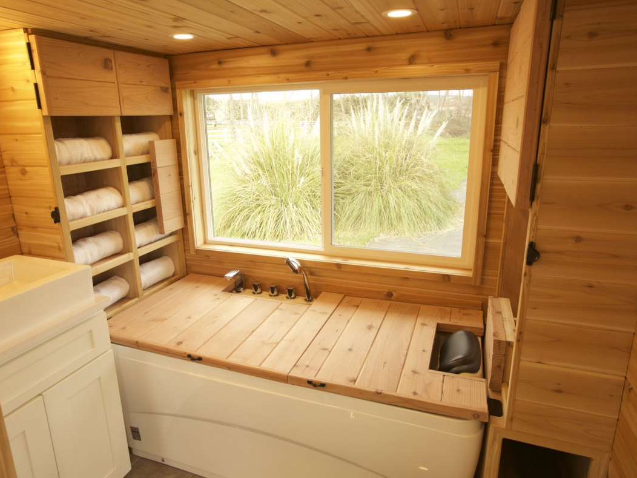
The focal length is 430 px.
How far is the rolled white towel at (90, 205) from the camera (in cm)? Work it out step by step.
Edges: (65, 209), (121, 194)
Actual span ≈ 29.6 cm
Span in pixels = √((121 − 65)² + (209 − 194)²) = 58 px
Distance from the camera = focal length × actual span / span in pixels = 430 × 29.6 / 58 = 219.4 cm
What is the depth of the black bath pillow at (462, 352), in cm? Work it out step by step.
Edges: (459, 330), (459, 374)
Actual span ≈ 19.0 cm
Span in pixels = 374 − 330 = 44 px
Distance from the camera = focal length × actual span / span in pixels = 430 × 19.0 / 44 = 185.7 cm
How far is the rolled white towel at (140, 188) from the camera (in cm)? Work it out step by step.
Edges: (129, 193), (153, 187)
Actual span ≈ 14.5 cm
Span in pixels = √((153 − 129)² + (193 − 187)²) = 25 px
Distance from the camera = focal length × actual span / span in pixels = 430 × 14.5 / 25 = 249.4 cm
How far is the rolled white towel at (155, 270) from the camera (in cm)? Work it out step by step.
Edges: (140, 277), (174, 264)
Actual span ≈ 22.8 cm
Span in pixels = √((174 − 140)² + (277 − 264)²) = 36 px
Distance from the camera = focal length × actual span / span in pixels = 430 × 22.8 / 36 = 272.3 cm
